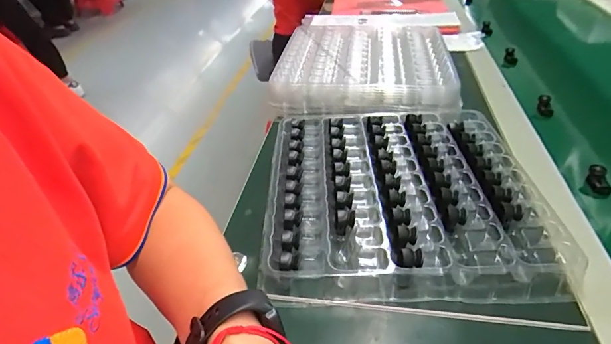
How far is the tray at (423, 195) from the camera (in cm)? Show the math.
Endpoints: (260, 255), (586, 259)
True size ≈ 32.7 cm
Size in pixels = sqrt((586 - 260)^2 + (259 - 255)^2) = 326 px
Focal length ≈ 390 px
Distance = focal length * true size / size in pixels = 390 * 32.7 / 326 = 39.1 cm
